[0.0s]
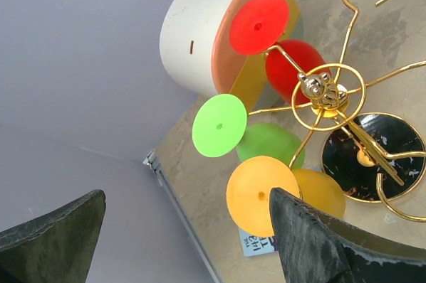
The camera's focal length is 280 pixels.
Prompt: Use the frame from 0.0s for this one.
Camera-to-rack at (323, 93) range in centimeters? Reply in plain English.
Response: Maybe 23.1 centimeters.

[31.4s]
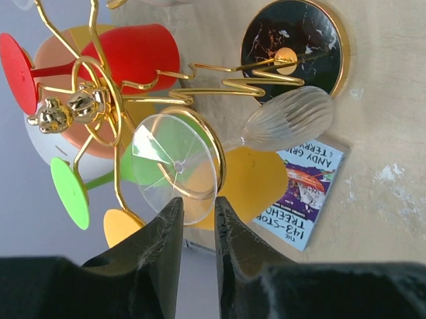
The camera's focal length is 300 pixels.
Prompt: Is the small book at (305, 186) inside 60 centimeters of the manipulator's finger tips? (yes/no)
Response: Yes.

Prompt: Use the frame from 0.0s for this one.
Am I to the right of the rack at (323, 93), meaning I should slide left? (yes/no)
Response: No.

